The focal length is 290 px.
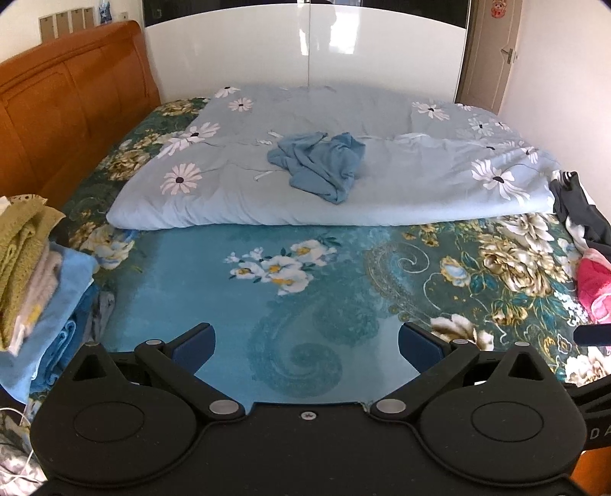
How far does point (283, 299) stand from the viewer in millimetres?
526

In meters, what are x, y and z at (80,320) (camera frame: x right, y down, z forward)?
(-0.434, 0.121, 0.393)

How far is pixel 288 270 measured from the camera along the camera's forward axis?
0.573 metres

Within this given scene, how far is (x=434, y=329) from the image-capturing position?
47.7cm

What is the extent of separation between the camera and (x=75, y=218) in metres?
0.668

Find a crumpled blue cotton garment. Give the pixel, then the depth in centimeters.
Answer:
(319, 164), 73.8 centimeters

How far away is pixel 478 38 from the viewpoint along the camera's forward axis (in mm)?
2118

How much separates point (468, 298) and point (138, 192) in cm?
84.0

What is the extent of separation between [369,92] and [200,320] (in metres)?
1.411

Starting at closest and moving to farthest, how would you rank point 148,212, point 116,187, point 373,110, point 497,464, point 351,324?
1. point 497,464
2. point 351,324
3. point 148,212
4. point 116,187
5. point 373,110

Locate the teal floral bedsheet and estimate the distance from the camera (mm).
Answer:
[214,275], 561 mm

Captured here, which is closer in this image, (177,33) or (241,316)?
(241,316)

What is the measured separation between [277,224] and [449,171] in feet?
1.799

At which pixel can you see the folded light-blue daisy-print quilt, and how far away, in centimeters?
(401, 191), 69.7 centimeters

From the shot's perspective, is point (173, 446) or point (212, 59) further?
point (212, 59)

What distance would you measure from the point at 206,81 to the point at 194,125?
2.380 ft

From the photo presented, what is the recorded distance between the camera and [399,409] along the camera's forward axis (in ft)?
0.193

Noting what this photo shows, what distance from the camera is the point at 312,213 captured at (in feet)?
2.125

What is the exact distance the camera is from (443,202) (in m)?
0.669

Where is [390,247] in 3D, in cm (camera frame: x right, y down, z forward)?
(17.7, -1.9, 62.3)
